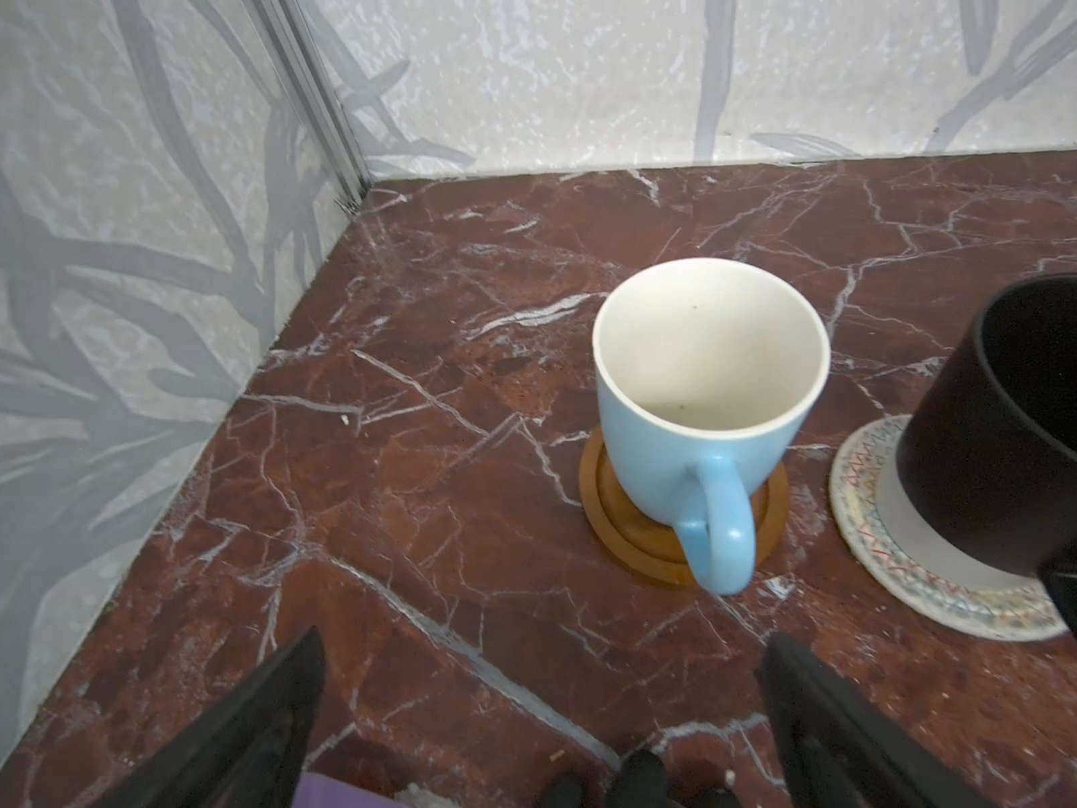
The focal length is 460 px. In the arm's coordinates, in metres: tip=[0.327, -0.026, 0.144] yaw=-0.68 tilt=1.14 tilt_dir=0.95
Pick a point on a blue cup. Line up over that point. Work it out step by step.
Blue cup: at (708, 391)
Where the gripper would land: (580, 728)
Error right in the picture ≈ 0.078 m
Error up in the picture ≈ 0.130 m
Picture right, in the arm's axes = (cos(yaw), sin(yaw)) = (cos(-0.68), sin(-0.68)) = (0.778, -0.629)
Picture up, in the arm's axes = (-sin(yaw), cos(yaw)) = (0.629, 0.778)
Move = error right × picture right + error up × picture up = 0.078 × (0.778, -0.629) + 0.130 × (0.629, 0.778) = (0.142, 0.052) m
New position = tip + move = (0.327, -0.026) + (0.142, 0.052) = (0.469, 0.026) m
Length of the move = √(0.142² + 0.052²) = 0.151 m
Already lined up (within 0.02 m)? 0.151 ≥ 0.02, so no
